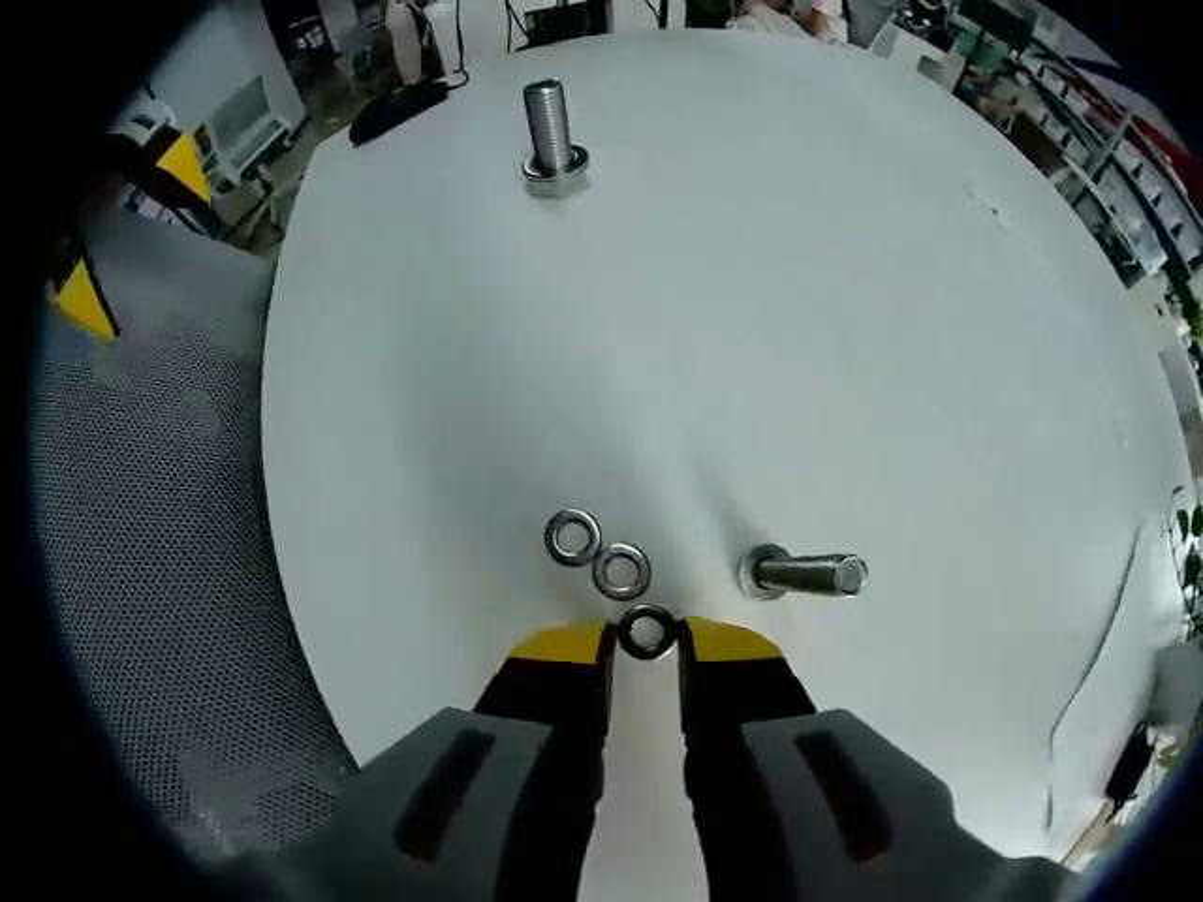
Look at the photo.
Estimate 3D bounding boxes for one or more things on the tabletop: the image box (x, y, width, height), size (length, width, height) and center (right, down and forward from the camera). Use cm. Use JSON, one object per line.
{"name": "silver metal bolt", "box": [737, 545, 131, 54], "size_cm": [1.9, 1.5, 6.0], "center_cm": [5.2, 3.3, 9.6]}

